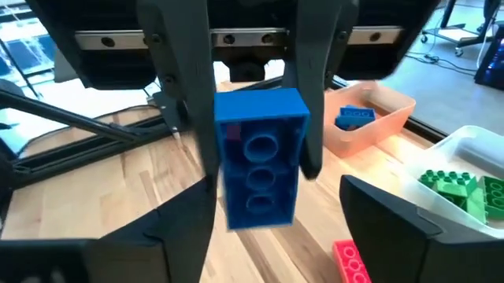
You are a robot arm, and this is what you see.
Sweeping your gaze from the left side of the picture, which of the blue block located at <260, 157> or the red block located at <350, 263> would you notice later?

The red block

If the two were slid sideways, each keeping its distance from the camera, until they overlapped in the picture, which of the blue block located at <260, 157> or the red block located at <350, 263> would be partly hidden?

The red block

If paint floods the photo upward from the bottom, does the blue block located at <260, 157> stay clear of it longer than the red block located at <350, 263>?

Yes

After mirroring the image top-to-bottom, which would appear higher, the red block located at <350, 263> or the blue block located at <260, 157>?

The red block

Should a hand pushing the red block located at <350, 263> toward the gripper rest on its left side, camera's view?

No

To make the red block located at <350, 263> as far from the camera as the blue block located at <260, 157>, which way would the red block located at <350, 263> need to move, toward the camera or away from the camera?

Toward the camera

